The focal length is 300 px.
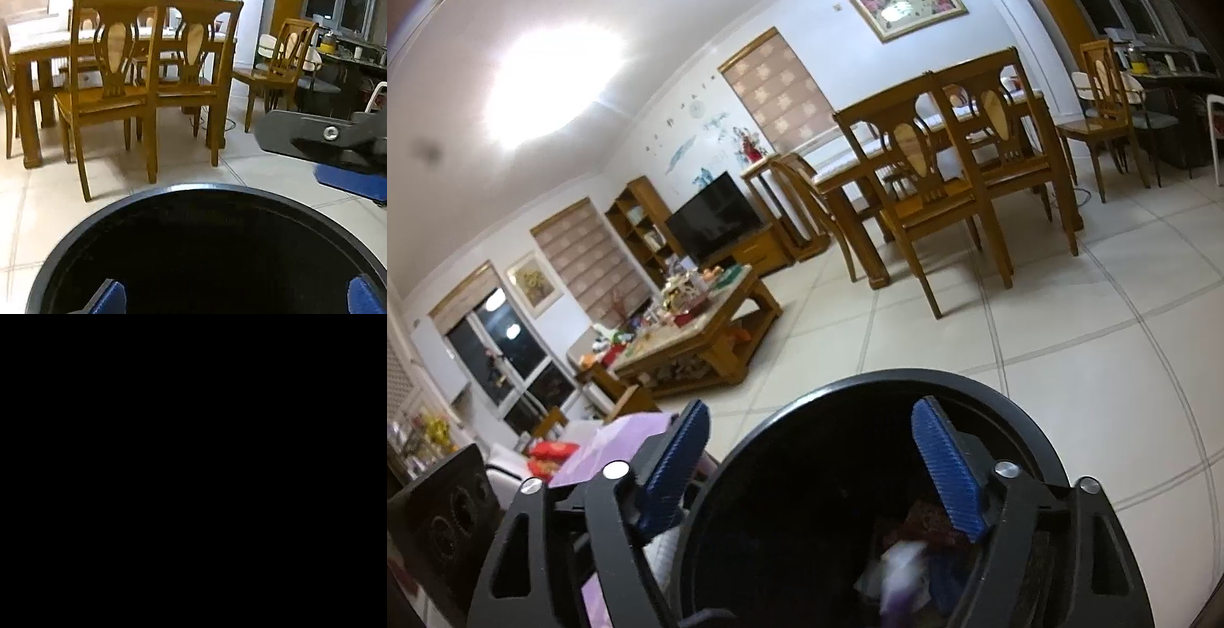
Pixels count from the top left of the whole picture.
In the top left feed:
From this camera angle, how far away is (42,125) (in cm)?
240.5

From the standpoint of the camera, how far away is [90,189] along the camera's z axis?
165.4 cm

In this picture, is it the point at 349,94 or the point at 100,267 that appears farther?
the point at 349,94

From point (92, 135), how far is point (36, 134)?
0.558 m

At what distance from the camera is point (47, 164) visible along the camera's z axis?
1883 millimetres

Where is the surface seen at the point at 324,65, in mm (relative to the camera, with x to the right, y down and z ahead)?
(1366, -1041, 2918)

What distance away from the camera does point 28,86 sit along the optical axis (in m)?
1.624

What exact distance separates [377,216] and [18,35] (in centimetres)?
388.6

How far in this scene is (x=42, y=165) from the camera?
6.070 ft

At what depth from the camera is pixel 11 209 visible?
1431 mm

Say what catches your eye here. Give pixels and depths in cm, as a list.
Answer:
- round black trash bin (83, 243): 22.7 cm

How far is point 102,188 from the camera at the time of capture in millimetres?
1666

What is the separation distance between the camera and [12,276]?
1.037 m

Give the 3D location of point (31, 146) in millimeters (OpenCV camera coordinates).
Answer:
(-1070, -102, 1777)

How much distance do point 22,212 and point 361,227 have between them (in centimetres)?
192.9

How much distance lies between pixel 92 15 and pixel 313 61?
2.363 m

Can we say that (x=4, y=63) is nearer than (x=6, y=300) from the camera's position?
No

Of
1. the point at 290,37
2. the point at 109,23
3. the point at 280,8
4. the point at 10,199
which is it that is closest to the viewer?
the point at 109,23
